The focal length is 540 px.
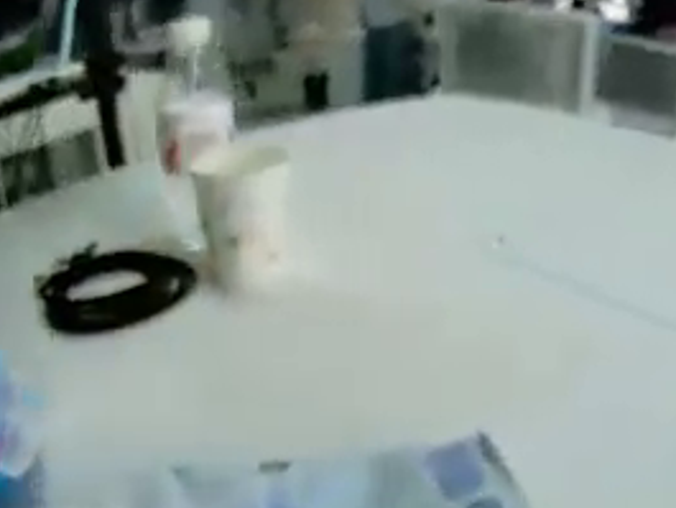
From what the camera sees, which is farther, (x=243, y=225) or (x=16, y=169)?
(x=16, y=169)

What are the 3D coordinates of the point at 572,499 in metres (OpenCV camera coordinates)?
(0.089, 0.094, 0.180)

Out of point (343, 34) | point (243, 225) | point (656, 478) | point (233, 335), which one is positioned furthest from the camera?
point (343, 34)

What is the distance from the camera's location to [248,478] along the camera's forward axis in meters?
0.192

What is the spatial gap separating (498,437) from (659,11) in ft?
7.979

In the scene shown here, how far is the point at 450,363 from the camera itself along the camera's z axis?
266mm

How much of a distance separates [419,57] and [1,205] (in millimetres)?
2822

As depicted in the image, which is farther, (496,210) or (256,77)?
(256,77)

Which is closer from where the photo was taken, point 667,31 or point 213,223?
point 213,223

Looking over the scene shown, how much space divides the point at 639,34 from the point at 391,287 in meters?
1.961

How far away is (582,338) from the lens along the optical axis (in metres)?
0.277

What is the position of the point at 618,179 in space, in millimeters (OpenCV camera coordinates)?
(307, -91, 542)

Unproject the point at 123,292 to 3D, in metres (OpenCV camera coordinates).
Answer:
(-0.142, 0.021, 0.337)

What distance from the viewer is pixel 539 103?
1458 mm

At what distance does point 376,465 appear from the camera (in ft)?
0.623

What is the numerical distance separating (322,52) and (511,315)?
488.1 cm

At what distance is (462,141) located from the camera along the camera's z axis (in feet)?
2.254

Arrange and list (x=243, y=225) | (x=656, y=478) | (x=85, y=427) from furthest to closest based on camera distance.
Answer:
(x=243, y=225) > (x=85, y=427) > (x=656, y=478)

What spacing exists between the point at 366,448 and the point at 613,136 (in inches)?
27.85

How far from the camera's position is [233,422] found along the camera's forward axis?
237 millimetres

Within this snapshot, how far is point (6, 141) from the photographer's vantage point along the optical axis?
1.527 meters

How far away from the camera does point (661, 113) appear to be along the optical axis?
1697mm

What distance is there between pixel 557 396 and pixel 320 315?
14.4 cm
